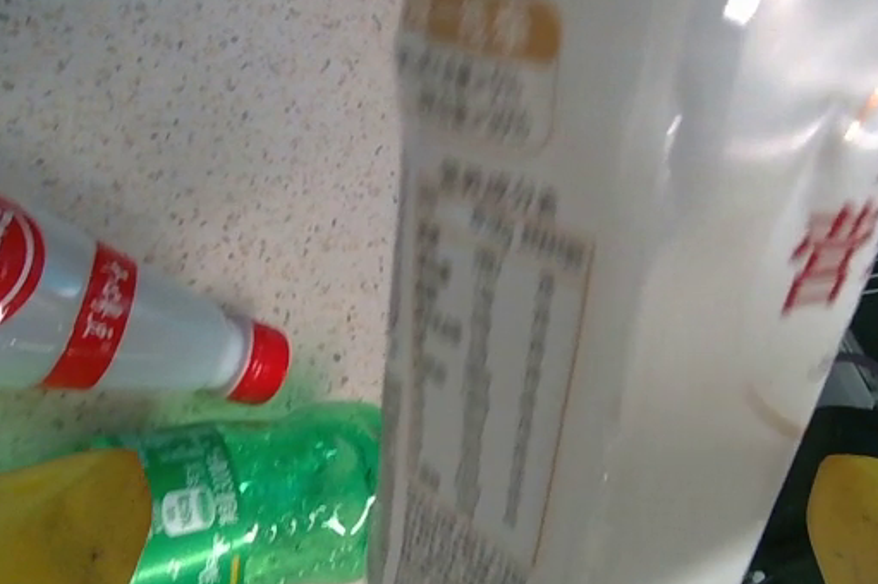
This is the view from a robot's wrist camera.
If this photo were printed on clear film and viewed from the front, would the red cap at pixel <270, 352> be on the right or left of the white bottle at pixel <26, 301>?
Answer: right
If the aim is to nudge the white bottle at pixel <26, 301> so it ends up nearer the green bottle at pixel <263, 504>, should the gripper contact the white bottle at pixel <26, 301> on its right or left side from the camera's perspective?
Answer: left
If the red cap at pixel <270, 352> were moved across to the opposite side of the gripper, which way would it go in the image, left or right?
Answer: right
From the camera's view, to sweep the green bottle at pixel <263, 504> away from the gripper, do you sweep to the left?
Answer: yes
